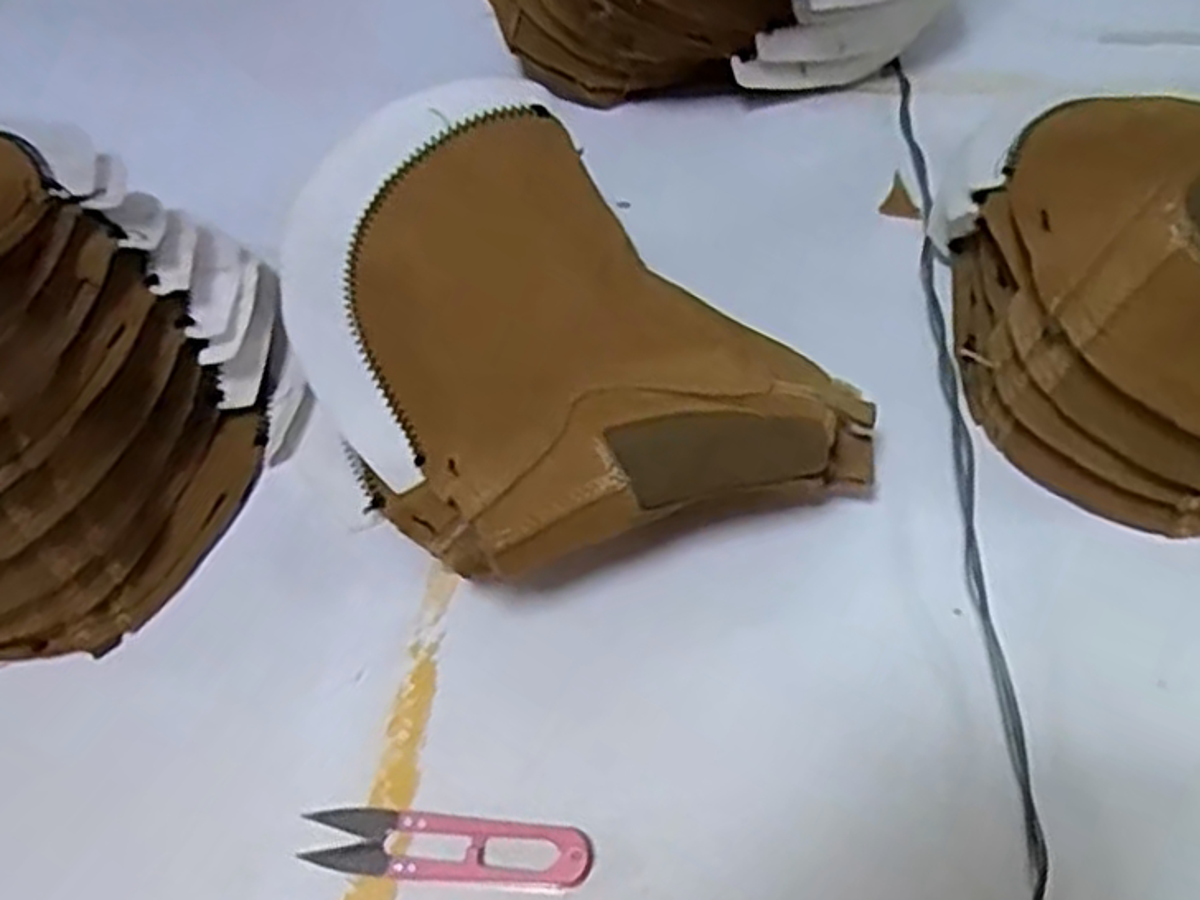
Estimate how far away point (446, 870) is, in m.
0.356
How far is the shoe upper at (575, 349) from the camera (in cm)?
42.8
